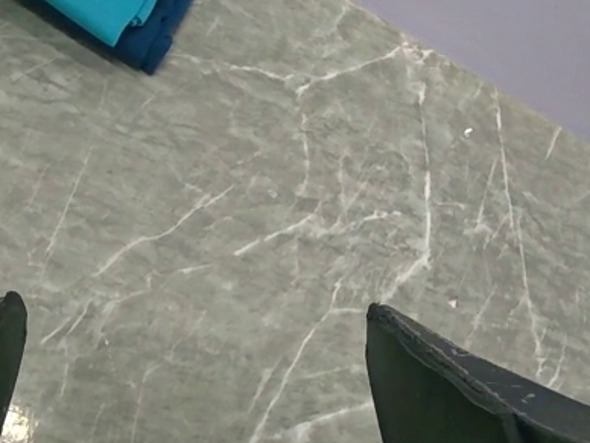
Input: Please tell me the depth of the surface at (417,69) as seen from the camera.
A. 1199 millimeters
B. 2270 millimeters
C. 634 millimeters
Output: C. 634 millimeters
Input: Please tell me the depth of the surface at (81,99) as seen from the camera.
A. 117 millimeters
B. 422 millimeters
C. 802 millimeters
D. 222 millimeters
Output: B. 422 millimeters
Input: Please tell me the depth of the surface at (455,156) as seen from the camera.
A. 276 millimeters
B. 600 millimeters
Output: B. 600 millimeters
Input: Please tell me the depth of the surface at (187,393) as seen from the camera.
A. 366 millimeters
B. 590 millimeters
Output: A. 366 millimeters
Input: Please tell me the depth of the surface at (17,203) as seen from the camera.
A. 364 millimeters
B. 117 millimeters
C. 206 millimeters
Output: A. 364 millimeters
